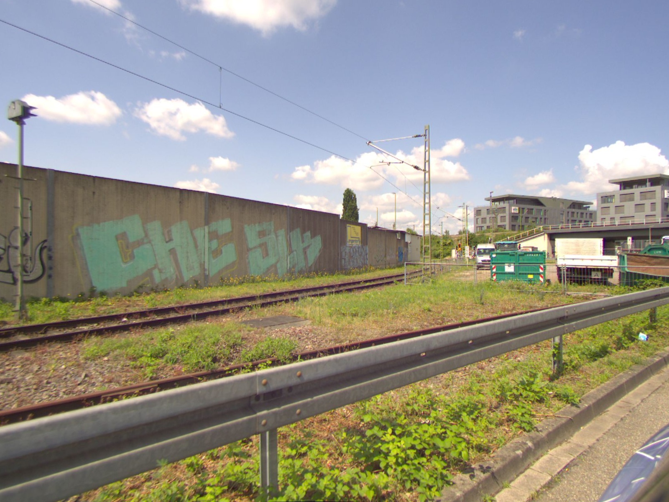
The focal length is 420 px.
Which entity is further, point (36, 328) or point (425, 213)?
point (425, 213)

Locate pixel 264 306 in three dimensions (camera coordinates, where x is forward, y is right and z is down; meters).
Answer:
(12.03, -2.06, 1.54)

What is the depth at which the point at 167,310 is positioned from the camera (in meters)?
11.4

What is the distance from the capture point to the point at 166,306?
40.9 ft

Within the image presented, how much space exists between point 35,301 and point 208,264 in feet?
21.9

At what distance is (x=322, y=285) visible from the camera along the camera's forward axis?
66.8ft

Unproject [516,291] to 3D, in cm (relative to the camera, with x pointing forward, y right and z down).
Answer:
(1666, 711, 154)

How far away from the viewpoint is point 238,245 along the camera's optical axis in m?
19.3

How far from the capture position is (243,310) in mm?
11179

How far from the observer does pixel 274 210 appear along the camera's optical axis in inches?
851

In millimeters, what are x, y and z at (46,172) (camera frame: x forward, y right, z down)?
(12386, -8891, -2335)

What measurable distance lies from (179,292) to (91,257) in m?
3.10

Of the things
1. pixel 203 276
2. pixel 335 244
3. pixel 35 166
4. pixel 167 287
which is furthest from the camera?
pixel 335 244

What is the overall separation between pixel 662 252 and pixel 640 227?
76.1m

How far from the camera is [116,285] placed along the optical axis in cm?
1426

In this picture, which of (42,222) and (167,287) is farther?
(167,287)

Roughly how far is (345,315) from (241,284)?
364 inches

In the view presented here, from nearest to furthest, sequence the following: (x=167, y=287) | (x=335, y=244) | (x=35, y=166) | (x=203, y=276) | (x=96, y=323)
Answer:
(x=96, y=323) → (x=35, y=166) → (x=167, y=287) → (x=203, y=276) → (x=335, y=244)

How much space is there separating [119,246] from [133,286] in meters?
1.50

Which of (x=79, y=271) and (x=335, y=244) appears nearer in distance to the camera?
(x=79, y=271)

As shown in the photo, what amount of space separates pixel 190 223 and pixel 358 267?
16584 mm

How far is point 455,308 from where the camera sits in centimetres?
1198

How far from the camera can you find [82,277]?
43.8 ft
